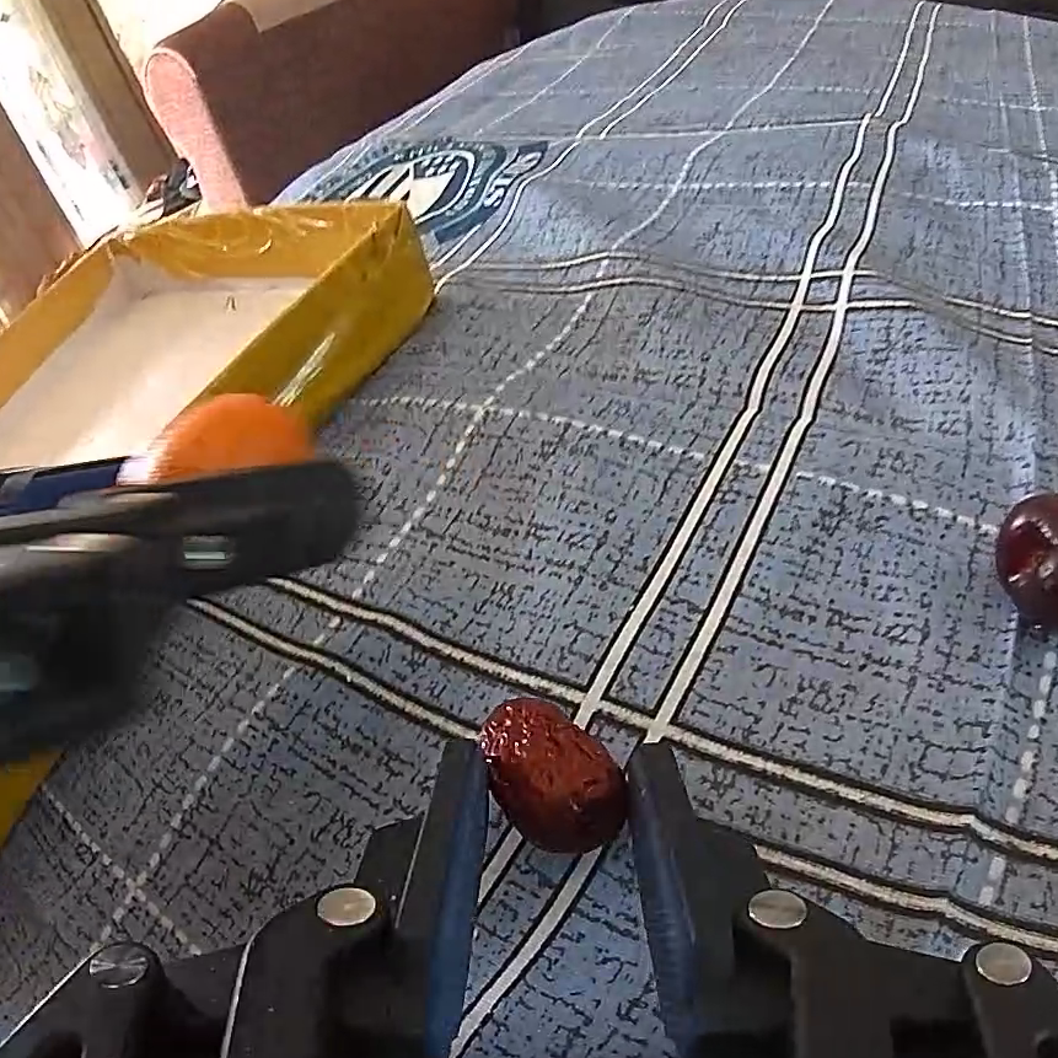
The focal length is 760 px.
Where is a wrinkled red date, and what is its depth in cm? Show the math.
Location: (557, 780)
Endpoints: (508, 819), (591, 736)
Apparent span = sqrt((591 - 508)^2 + (819 - 736)^2) = 117 px
Physical span ≈ 1.9 cm
Depth = focal length * physical span / apparent span = 760 * 1.9 / 117 = 12.3 cm
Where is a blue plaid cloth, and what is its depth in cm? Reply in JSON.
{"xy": [795, 282], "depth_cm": 21.4}
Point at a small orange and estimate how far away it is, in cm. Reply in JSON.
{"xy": [229, 431], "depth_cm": 11.7}
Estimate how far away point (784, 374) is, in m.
0.189
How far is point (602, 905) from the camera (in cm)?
11.9
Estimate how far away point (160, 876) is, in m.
0.142
